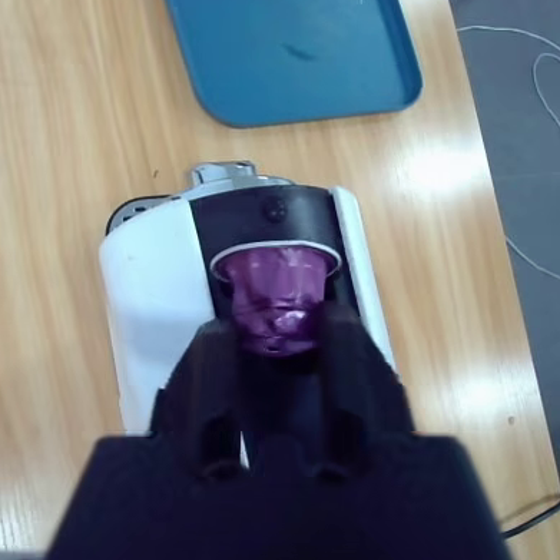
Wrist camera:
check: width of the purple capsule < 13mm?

no

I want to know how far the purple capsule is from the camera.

The distance between the lens and the purple capsule is 108mm.

